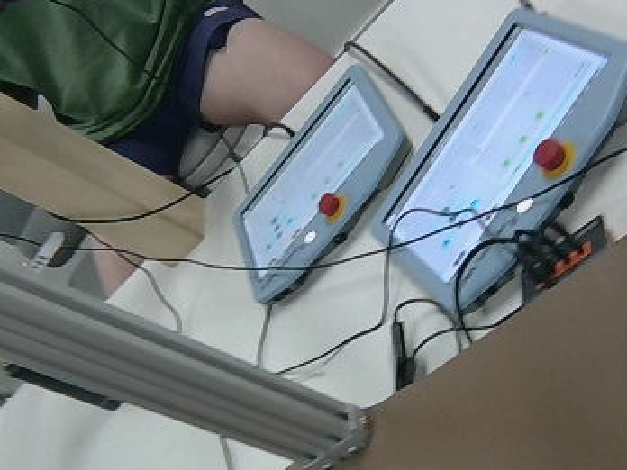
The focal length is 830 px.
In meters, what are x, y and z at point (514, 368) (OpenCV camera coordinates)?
(0.150, 0.100, 0.613)

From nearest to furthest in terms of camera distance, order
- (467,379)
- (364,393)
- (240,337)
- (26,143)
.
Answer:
1. (467,379)
2. (364,393)
3. (240,337)
4. (26,143)

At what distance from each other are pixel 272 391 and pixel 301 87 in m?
0.854

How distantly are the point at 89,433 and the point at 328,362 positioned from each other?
2.036 feet

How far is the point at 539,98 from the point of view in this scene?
2.729 feet

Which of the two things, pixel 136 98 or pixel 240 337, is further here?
pixel 136 98

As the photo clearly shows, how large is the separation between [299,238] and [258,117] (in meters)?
0.475

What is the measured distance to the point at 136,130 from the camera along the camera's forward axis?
1.627 m

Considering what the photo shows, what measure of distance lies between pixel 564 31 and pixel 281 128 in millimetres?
538

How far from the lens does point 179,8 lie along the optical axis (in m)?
1.558

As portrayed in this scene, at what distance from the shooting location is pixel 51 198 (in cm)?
130.6

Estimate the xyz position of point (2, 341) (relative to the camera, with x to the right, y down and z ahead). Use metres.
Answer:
(-0.204, 0.070, 0.553)

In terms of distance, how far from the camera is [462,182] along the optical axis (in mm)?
871

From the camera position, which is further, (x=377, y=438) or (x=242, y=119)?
(x=242, y=119)

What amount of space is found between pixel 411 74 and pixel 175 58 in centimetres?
61.6

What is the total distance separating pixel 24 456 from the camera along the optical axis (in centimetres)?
159.3

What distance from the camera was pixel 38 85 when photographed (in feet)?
5.263

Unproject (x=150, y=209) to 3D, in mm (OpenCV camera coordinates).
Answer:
(-261, -40, 1353)

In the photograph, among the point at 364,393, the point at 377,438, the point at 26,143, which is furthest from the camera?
the point at 26,143

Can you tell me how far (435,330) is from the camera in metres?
0.844

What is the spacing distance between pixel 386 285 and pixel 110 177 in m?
0.574

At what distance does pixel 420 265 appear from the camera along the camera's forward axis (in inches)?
34.23

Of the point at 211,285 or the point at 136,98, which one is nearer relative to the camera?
the point at 211,285
